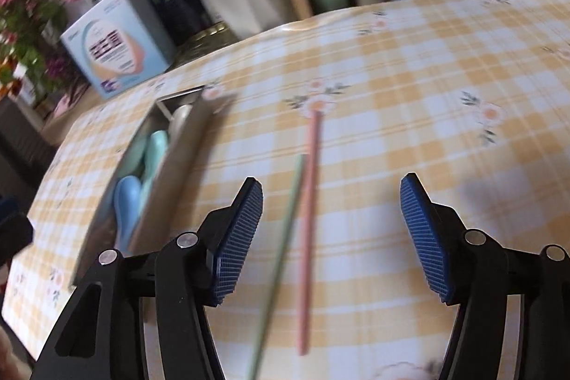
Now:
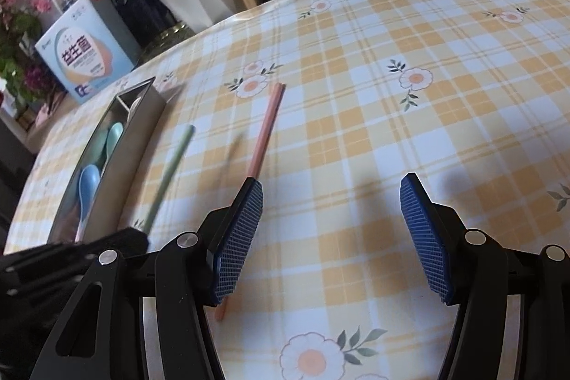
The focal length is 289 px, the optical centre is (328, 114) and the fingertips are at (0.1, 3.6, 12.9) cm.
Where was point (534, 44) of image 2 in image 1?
out of view
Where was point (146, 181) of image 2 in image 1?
[198, 200]
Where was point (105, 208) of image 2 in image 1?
[152, 226]
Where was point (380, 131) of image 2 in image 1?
[460, 166]
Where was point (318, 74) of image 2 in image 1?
[390, 100]
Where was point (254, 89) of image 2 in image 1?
[321, 110]
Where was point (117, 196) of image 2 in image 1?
[164, 214]
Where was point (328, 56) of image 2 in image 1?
[398, 82]
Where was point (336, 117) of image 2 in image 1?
[416, 149]
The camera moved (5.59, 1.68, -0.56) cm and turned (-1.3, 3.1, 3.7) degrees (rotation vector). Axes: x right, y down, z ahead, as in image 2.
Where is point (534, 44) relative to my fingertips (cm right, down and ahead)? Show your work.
In image 1: out of view, so can't triangulate
Depth by eye ≈ 23.5 cm
Right of the camera ≈ 21.3 cm
Down from the camera ≈ -7.2 cm
Offset = (right, down, depth) − fingertips = (21.3, -7.2, 23.5) − (0.1, 3.6, 12.9) = (21.2, -10.8, 10.6) cm
Would the fingertips close on that exact spot? no
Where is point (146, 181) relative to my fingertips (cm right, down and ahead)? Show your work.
In image 1: (198, 200)
Lens distortion: too large to triangulate
Depth by eye ≈ 25.6 cm
Right of the camera ≈ -19.3 cm
Down from the camera ≈ 7.1 cm
Offset = (right, down, depth) − fingertips = (-19.3, 7.1, 25.6) − (0.1, 3.6, 12.9) = (-19.4, 3.5, 12.7) cm
Would the fingertips close on that exact spot? no
